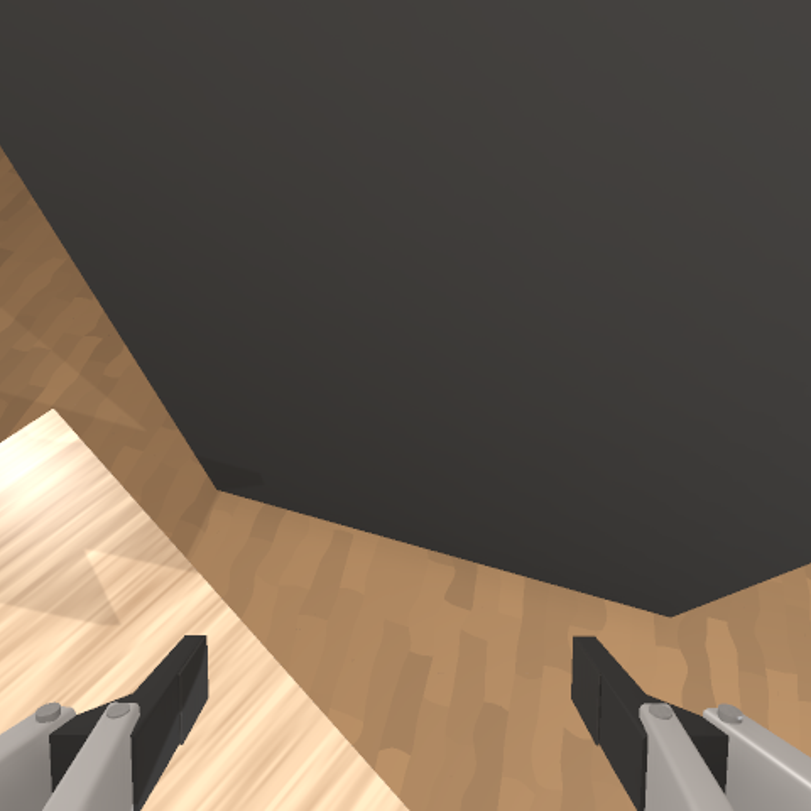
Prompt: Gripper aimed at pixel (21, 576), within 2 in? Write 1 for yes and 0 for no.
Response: 0

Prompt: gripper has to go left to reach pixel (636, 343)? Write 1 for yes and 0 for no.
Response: 0

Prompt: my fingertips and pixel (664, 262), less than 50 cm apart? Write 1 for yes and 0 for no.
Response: 1

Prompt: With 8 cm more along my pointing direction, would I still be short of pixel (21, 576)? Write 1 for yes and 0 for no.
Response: 0

